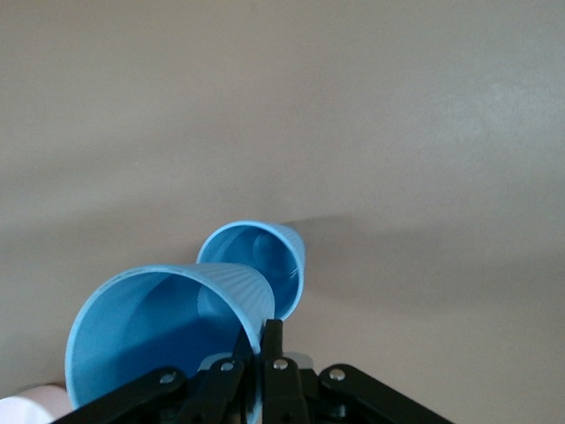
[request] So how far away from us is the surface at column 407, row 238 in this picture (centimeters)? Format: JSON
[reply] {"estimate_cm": 32.8}
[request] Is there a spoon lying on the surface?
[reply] No, there is no spoon in view.
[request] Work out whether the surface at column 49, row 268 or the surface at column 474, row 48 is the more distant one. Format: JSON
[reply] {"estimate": "surface at column 49, row 268"}
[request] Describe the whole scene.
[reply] Two light blue cups are near the black gripper at the bottom of the view, in front of a plain greyish-beige surface. Part of a pale pinkish-white object shows in the lower left corner. The rest of the surface is empty apart from some soft shadows.
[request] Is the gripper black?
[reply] Yes, the gripper is black.
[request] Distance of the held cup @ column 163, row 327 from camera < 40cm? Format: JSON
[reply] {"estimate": true}
